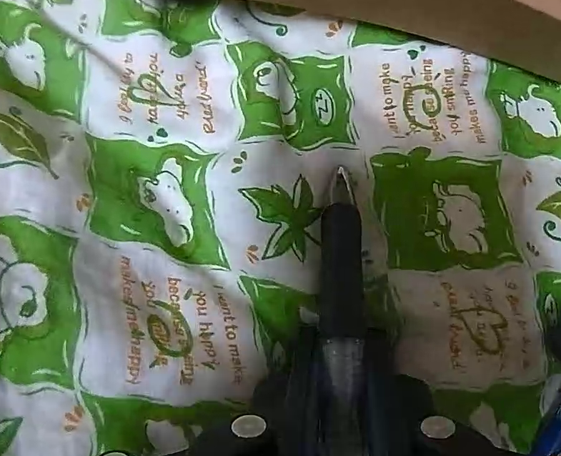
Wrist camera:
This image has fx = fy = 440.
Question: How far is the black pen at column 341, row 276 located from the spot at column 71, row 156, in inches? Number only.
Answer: 3

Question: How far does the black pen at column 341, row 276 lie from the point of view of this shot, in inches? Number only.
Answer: 4

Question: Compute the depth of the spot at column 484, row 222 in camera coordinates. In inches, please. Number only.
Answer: 4

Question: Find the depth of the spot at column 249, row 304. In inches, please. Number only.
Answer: 4

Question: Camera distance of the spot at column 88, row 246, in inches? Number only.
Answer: 4

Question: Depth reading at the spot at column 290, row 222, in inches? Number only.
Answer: 4

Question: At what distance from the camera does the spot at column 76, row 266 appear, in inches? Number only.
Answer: 4

